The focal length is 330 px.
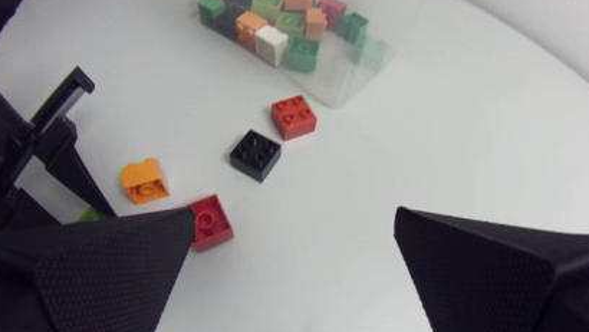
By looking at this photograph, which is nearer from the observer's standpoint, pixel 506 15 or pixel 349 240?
pixel 349 240

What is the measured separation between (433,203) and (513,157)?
131 millimetres

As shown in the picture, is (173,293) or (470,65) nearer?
(173,293)

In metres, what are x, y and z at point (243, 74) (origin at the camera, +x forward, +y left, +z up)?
(0.338, 0.055, 0.098)

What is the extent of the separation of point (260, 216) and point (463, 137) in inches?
8.88

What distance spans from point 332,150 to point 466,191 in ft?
0.447

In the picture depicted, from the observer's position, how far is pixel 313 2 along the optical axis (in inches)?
9.11

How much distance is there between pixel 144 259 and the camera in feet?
0.236

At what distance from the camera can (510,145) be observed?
316mm

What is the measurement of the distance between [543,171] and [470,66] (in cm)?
17.2

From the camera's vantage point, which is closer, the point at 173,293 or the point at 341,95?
the point at 173,293

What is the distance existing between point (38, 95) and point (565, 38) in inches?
32.72

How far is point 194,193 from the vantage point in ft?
0.866

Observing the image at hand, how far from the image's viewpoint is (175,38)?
363 mm

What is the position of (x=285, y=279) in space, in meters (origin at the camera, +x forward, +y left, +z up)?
(0.235, 0.007, -0.085)

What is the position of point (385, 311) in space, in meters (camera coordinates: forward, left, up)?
(0.225, -0.068, -0.112)

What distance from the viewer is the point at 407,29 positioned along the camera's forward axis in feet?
1.036

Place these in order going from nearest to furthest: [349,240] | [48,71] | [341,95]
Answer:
[349,240] → [341,95] → [48,71]

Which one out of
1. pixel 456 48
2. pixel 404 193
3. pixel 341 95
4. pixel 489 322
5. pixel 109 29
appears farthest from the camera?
pixel 456 48

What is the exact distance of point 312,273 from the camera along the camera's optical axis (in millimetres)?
238

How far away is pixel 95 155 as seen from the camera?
272 millimetres

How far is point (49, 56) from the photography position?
0.337 m

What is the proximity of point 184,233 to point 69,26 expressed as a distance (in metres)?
0.468
